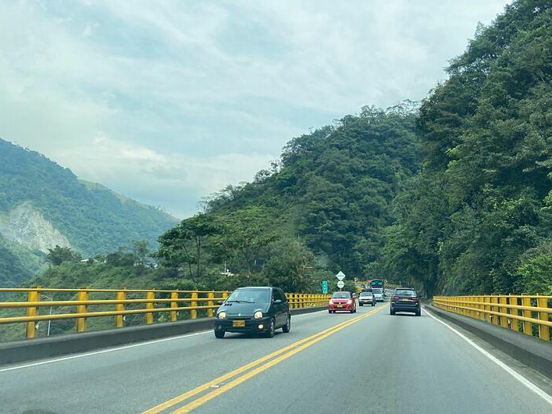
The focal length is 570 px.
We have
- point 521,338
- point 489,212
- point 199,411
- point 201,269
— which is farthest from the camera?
point 201,269

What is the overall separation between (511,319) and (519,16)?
170 ft

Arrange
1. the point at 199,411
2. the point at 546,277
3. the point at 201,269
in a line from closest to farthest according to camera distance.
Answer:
the point at 199,411, the point at 546,277, the point at 201,269

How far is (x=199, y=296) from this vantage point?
147 ft

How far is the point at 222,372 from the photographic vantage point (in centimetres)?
952

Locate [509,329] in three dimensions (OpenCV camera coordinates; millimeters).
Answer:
(7182, 3761, 17490)

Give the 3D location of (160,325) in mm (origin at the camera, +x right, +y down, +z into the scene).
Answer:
(-3404, 3486, 16992)

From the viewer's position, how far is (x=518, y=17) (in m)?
60.2

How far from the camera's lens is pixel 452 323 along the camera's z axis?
88.4 ft

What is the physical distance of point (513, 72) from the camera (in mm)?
46179

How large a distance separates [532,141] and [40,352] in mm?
34605

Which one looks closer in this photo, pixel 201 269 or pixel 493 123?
pixel 493 123

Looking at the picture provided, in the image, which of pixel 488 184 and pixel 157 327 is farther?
pixel 488 184

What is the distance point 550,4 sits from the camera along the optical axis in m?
52.9

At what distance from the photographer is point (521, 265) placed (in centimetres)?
3342

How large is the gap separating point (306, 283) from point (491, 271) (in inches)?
1161

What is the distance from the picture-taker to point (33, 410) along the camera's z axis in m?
6.50

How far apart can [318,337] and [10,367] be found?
873 centimetres

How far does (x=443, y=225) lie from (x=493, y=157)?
26.4 m

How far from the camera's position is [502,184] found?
4366 cm

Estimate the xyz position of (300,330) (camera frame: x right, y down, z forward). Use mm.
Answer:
(876, 4311, 20094)

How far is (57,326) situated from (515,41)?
6200 cm

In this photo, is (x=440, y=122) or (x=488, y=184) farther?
(x=440, y=122)
